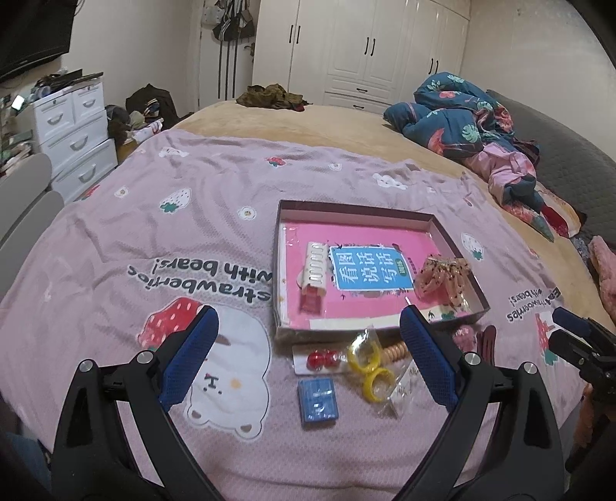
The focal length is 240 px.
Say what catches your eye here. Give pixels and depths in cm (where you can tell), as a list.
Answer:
- bag (371, 366): 20.5 cm
- small blue box (319, 400): 17.6 cm
- shallow box (442, 231): 39.4 cm
- dotted orange bow (442, 278): 30.0 cm
- bundled quilt (458, 116): 89.7 cm
- beaded bracelet (396, 351)

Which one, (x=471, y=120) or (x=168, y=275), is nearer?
(x=168, y=275)

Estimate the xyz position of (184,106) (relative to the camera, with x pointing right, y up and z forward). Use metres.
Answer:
(-1.654, 1.879, 2.481)

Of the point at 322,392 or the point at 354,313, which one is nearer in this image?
the point at 322,392

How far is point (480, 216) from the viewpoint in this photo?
521mm

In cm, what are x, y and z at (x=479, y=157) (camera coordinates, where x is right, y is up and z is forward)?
(81.1, 41.9, 84.8)

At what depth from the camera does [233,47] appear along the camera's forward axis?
7.010ft

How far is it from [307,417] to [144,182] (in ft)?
1.69

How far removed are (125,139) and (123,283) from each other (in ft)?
4.62

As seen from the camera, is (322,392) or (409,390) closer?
(322,392)

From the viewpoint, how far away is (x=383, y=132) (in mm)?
1104

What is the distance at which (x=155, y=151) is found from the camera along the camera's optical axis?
1.746 feet

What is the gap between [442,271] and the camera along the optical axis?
0.30m

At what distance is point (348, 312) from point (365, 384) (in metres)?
0.10

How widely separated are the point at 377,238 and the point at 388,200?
0.450 feet

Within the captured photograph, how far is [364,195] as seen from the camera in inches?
19.00

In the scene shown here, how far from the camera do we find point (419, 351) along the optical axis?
85 mm

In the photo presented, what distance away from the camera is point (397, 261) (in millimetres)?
357
